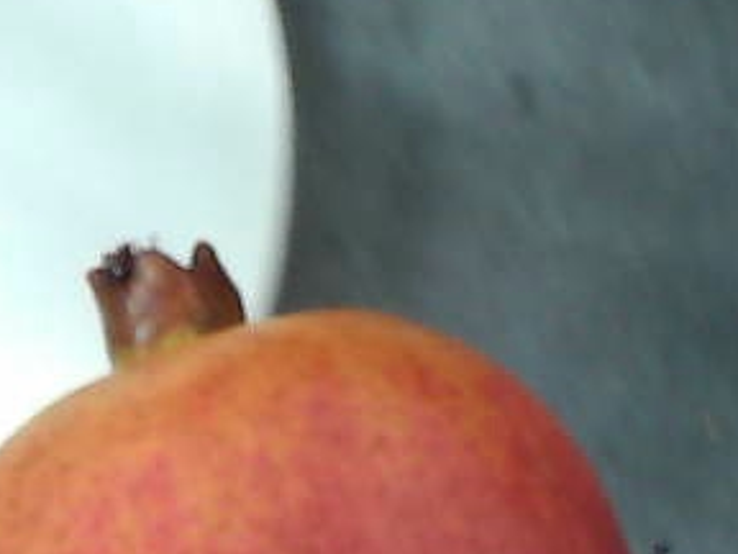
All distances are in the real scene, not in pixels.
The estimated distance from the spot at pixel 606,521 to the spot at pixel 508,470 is 0.015m.
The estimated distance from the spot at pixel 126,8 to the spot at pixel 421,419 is 0.138m.
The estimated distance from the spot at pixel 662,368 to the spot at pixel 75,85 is 0.121m.
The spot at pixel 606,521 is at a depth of 0.115m.
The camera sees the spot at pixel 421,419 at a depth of 0.105m.
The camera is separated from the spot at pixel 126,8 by 0.217m.
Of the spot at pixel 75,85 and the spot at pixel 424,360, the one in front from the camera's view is the spot at pixel 424,360.
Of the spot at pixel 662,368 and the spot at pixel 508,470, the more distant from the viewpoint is the spot at pixel 662,368.
